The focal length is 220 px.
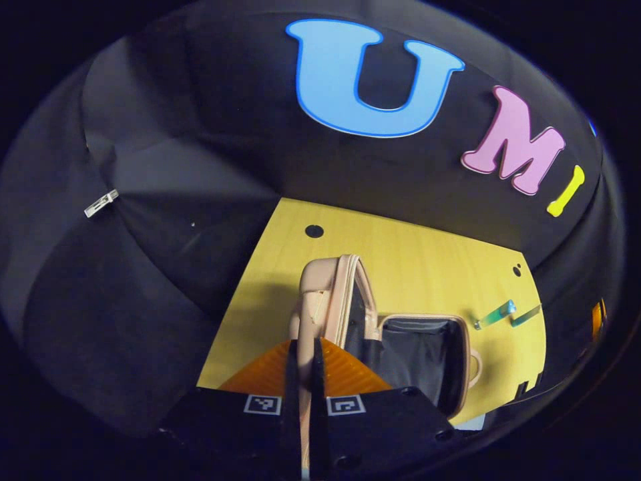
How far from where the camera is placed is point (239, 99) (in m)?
0.345

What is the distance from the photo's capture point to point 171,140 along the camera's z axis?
40.1 cm

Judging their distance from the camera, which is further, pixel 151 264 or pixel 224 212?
pixel 224 212

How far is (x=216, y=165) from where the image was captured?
1.724 ft

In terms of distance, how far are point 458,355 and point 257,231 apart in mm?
768

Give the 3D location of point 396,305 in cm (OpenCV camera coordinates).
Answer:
(19.2, 18.3, 48.9)

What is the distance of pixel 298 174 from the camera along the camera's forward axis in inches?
22.72

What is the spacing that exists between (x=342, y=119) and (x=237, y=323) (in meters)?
0.536

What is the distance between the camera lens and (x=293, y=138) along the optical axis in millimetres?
449

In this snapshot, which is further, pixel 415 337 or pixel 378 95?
pixel 415 337

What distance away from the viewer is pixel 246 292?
1.517 ft

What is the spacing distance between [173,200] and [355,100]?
20.78 inches

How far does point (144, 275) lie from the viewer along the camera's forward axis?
424mm

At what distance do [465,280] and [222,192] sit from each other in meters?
0.827

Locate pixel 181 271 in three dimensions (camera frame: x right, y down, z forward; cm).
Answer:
(-42.4, 10.7, 54.8)

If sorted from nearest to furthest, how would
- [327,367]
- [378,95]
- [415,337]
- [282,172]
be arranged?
[327,367] < [378,95] < [415,337] < [282,172]

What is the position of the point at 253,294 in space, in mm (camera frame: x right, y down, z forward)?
(-154, 143, 462)

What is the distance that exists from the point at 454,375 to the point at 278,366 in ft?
1.524

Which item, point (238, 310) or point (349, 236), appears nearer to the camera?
point (238, 310)

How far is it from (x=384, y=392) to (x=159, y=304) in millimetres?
648

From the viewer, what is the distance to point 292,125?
41.2cm

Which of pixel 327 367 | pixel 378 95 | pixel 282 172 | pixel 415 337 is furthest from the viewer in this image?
pixel 282 172

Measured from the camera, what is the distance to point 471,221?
593 mm
